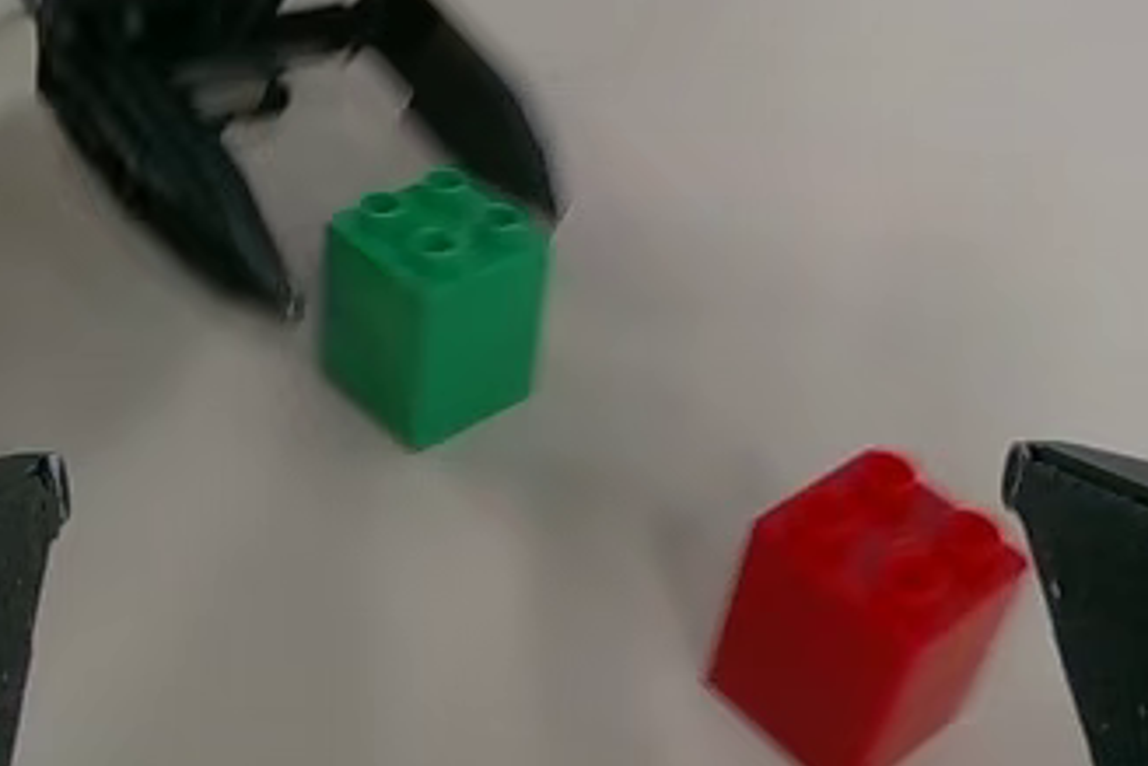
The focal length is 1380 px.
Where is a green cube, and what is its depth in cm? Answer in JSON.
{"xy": [435, 281], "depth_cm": 24.5}
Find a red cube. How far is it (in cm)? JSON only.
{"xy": [869, 596], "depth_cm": 19.3}
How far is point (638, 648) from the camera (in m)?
0.235
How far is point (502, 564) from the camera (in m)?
0.248
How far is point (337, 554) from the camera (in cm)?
24.9
